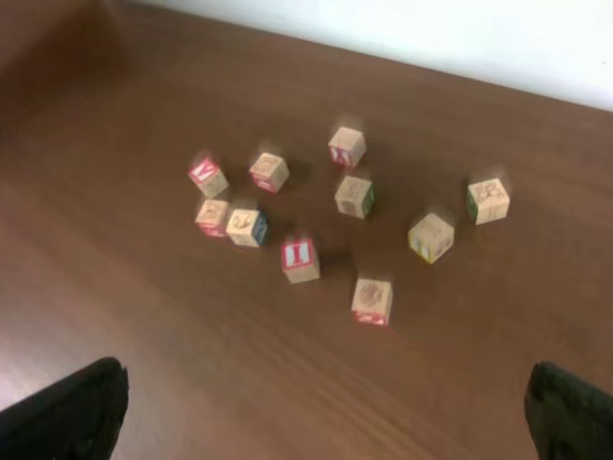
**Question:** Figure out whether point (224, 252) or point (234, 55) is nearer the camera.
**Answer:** Point (224, 252).

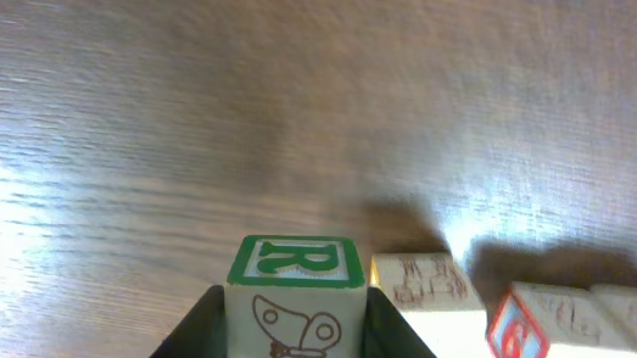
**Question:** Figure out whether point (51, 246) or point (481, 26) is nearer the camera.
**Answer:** Point (481, 26).

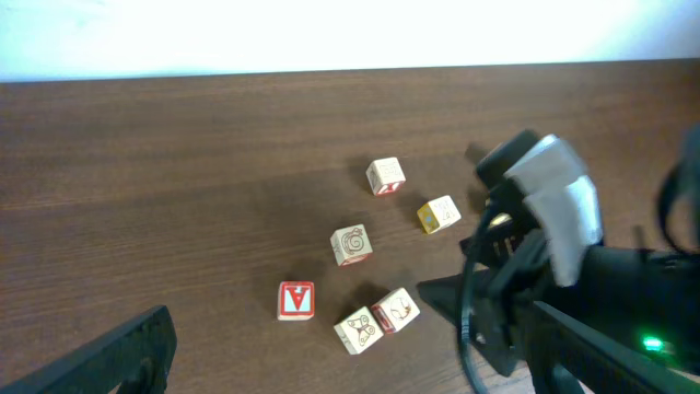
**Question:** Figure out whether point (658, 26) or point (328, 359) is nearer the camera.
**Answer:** Point (328, 359).

